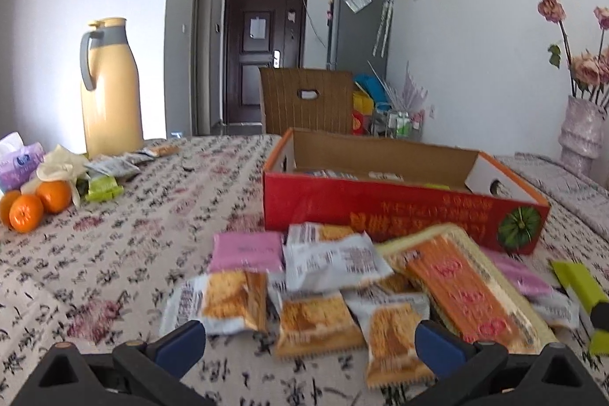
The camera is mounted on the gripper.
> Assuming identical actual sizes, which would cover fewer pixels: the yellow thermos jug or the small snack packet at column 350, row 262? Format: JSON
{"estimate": "the yellow thermos jug"}
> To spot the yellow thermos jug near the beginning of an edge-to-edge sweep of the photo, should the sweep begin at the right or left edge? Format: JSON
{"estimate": "left"}
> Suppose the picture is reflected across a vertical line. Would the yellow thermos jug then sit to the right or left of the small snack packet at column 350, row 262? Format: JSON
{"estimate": "right"}
